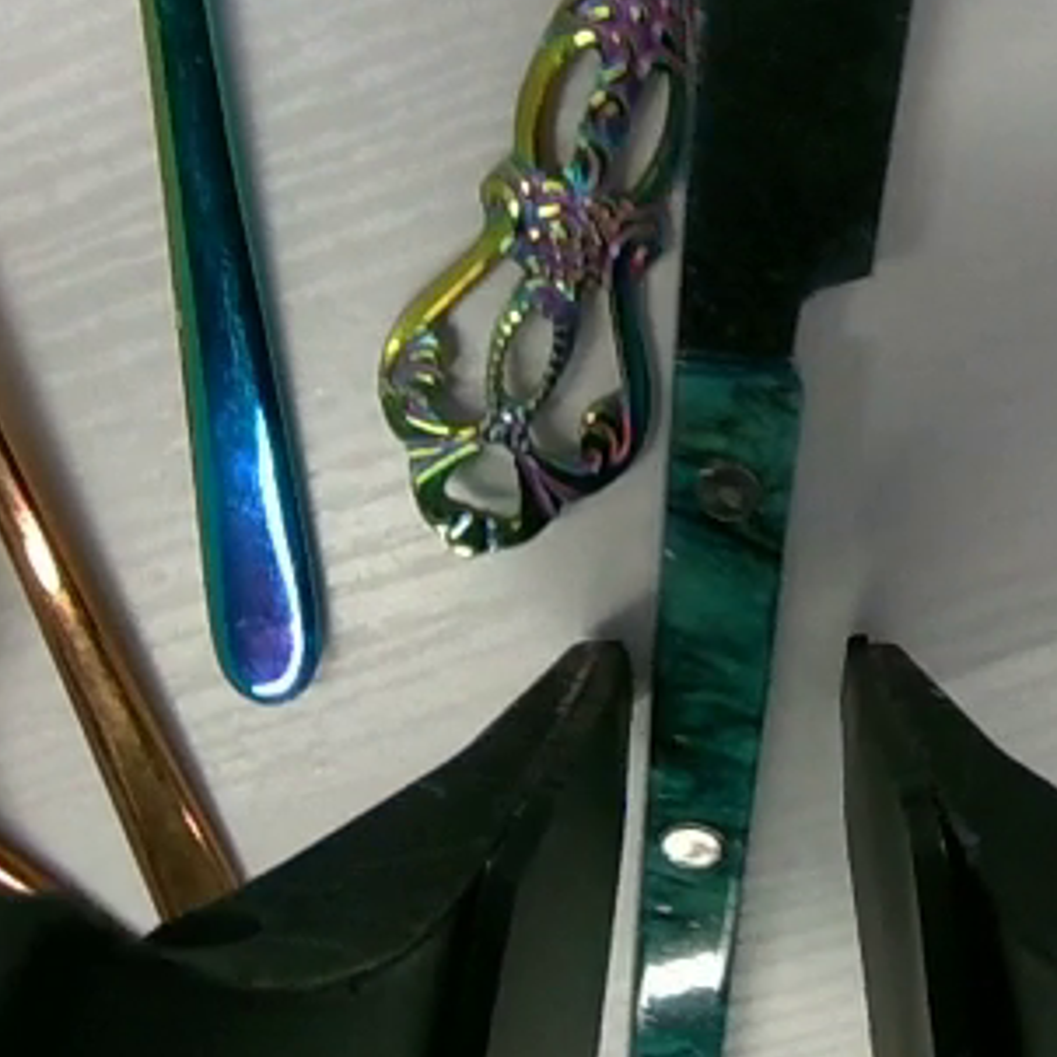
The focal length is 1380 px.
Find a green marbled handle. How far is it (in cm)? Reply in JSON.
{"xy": [736, 411], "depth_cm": 13.2}
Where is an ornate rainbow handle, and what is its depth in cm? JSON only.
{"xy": [575, 194], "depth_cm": 12.3}
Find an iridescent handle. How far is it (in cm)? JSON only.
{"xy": [257, 544], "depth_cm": 14.1}
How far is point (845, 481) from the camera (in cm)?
14.0
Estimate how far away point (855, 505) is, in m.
0.141
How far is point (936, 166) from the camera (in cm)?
12.4
